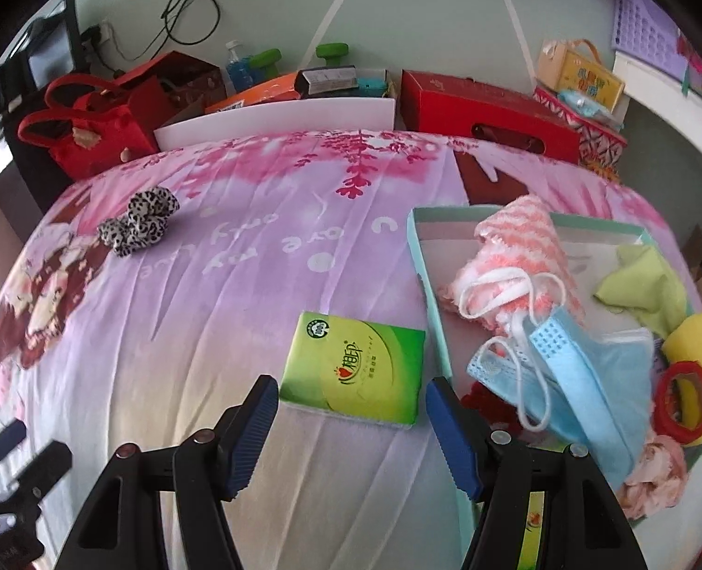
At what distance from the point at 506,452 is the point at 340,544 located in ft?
0.30

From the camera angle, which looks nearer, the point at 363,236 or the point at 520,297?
the point at 520,297

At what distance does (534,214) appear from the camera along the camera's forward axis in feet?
0.51

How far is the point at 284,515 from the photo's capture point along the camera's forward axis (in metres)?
0.10

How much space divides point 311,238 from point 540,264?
15.6 centimetres

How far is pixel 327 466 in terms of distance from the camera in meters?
0.12

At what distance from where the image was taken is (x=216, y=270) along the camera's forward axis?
0.19 metres

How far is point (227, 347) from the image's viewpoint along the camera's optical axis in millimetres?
155

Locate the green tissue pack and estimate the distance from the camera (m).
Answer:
[354, 370], 0.125 m

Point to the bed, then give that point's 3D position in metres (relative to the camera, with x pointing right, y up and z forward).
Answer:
(252, 274), at (-0.068, 0.008, 0.190)

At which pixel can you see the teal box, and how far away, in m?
[421, 274], 0.160 m

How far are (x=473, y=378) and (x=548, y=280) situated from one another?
65mm

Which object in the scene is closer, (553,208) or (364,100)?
(553,208)

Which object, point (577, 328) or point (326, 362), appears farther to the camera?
point (326, 362)

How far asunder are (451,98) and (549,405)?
1.501 ft

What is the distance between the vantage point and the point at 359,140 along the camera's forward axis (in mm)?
318

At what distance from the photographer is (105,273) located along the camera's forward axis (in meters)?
0.20

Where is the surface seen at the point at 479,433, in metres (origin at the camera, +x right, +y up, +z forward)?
(0.040, -0.045, 0.073)

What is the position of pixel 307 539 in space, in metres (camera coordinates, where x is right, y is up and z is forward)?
(-0.020, -0.117, 0.092)

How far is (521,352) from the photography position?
0.10 meters

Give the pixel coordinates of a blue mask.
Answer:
[591,372]
